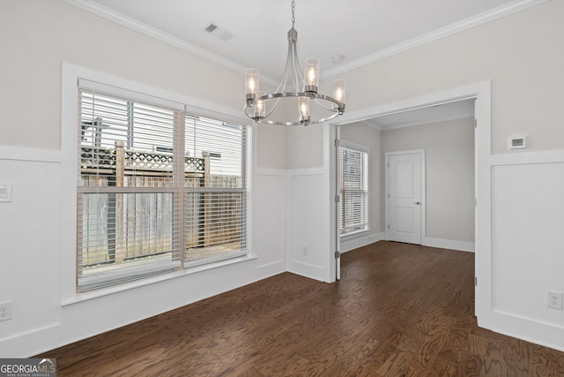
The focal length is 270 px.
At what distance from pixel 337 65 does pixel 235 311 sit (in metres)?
3.13

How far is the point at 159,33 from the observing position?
2740 millimetres

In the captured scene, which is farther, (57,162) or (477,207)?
(477,207)

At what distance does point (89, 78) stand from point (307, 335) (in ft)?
9.44

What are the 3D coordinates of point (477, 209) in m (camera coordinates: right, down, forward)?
(1.83, 0.20, 2.56)

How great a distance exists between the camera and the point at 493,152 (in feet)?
8.00

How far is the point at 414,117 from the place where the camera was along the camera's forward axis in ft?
19.1

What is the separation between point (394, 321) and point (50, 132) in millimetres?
3372

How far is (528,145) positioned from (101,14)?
3820mm

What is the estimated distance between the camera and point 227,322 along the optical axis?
8.40 feet

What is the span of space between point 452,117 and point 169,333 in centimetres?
627

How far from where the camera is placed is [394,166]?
6.58m

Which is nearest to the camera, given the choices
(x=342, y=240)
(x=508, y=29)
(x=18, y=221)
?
(x=18, y=221)

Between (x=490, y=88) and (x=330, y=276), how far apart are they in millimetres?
2692

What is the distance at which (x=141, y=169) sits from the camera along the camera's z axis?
266cm

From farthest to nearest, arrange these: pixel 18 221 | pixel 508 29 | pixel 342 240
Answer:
pixel 342 240 > pixel 508 29 > pixel 18 221

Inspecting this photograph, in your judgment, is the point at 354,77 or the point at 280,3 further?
the point at 354,77

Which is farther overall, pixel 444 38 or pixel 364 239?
pixel 364 239

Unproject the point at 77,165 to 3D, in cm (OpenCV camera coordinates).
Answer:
(-171, -19, 227)

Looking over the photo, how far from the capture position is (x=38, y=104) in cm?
210

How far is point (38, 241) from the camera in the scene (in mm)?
2086

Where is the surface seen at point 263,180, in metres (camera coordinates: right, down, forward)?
(-0.26, -0.11, 3.79)

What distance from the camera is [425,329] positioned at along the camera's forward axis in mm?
2430
